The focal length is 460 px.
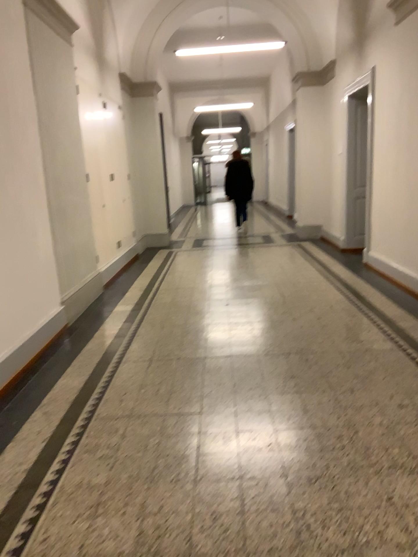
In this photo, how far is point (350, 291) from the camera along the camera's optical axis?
15.9 ft

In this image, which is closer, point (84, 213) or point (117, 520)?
point (117, 520)

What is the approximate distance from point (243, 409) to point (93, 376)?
3.72 feet

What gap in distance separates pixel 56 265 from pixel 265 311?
6.67 ft

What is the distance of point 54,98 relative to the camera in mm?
4238

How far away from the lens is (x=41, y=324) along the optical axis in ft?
12.4

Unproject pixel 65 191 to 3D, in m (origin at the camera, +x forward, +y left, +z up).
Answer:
(4.55, 1.40, 0.79)

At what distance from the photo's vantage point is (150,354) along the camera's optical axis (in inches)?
139

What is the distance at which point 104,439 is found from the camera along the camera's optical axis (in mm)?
2414

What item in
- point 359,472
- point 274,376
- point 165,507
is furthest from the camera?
point 274,376

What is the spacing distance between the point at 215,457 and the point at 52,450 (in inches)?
32.5

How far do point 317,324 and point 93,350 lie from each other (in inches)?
74.2

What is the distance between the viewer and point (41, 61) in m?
4.00

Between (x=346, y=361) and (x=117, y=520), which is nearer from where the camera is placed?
(x=117, y=520)

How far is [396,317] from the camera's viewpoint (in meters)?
4.01

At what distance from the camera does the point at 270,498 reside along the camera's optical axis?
1918 mm

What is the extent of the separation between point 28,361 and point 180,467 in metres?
1.64

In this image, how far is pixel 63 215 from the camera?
4512 millimetres

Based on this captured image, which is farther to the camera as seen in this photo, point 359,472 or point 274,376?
point 274,376

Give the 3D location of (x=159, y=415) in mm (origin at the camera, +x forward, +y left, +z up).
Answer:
(2629, 279, -813)

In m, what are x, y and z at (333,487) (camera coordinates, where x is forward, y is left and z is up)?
(1.96, -0.53, -0.91)

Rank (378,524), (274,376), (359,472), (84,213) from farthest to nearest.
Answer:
(84,213) → (274,376) → (359,472) → (378,524)

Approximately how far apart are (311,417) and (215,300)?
8.08ft
